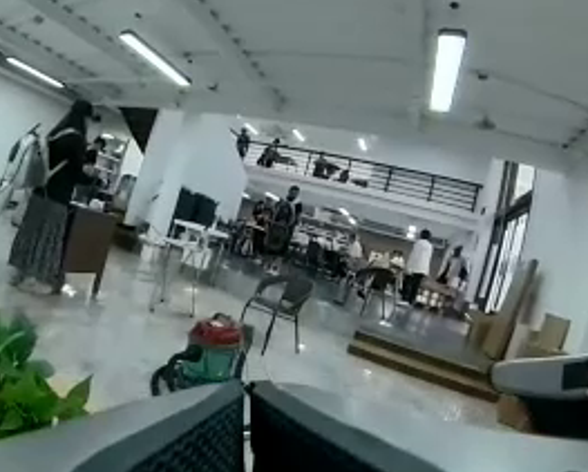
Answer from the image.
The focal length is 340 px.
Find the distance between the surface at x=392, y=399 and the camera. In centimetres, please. 260.8 centimetres
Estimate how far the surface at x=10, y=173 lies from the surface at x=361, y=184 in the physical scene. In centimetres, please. 442.9 centimetres
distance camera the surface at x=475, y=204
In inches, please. 205.1 inches
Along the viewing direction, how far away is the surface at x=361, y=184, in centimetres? 509.9 centimetres
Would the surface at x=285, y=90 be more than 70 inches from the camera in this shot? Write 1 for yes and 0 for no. 1
